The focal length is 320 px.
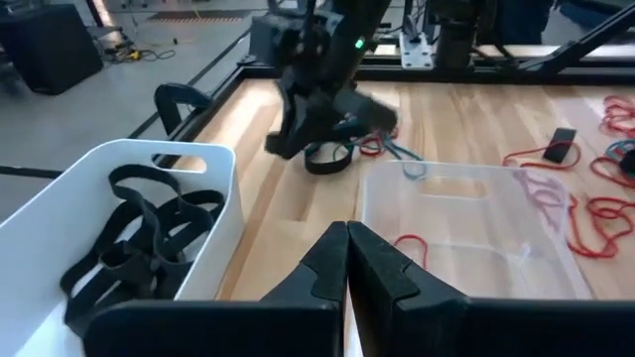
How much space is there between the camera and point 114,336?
0.036m

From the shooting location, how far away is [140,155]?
0.982ft

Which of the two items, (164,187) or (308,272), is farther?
(164,187)

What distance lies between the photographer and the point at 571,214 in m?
0.303

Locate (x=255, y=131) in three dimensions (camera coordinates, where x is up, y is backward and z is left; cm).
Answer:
(7.0, -44.8, 9.0)

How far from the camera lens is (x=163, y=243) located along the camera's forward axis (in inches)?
10.46

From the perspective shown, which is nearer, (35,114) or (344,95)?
(344,95)

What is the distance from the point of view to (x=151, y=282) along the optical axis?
237 millimetres

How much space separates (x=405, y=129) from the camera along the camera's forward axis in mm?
434

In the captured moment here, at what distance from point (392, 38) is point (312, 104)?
1.581 feet

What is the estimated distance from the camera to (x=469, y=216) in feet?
1.015

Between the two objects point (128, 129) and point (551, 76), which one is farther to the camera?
point (128, 129)

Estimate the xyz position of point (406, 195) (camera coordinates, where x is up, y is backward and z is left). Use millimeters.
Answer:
(-15, -336, -90)

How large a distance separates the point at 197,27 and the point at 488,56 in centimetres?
427.1

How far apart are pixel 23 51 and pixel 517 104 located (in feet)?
11.241

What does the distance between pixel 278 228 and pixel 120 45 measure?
13.203 ft

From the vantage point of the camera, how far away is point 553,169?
0.355 m

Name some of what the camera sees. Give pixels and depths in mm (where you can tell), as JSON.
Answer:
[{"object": "white basket", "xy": [71, 206], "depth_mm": 267}, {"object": "red band", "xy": [409, 249]}, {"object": "clear basket", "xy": [466, 228]}]
